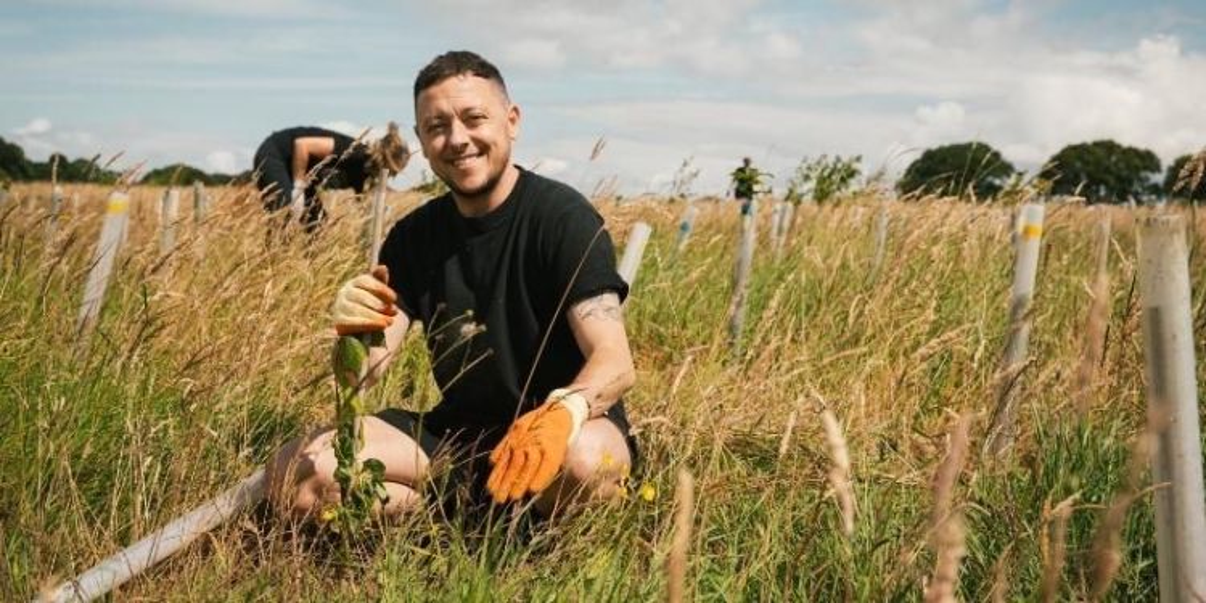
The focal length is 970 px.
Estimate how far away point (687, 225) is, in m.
5.516
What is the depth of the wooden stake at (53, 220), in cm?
289.5
